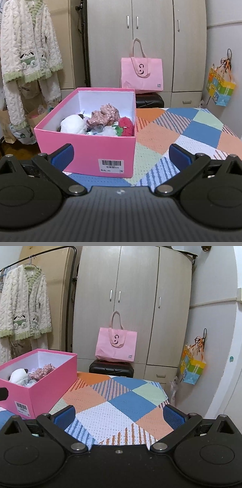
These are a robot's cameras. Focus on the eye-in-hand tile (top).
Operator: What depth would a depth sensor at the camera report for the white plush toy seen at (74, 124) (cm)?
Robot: The white plush toy seen at (74, 124) sits about 36.1 cm away.
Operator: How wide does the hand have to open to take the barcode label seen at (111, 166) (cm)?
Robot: Probably around 5.0 cm.
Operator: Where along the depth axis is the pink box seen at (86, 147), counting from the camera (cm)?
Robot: The pink box seen at (86, 147) sits about 26.3 cm away.
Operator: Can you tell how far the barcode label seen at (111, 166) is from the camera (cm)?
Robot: I'd estimate 27.9 cm.
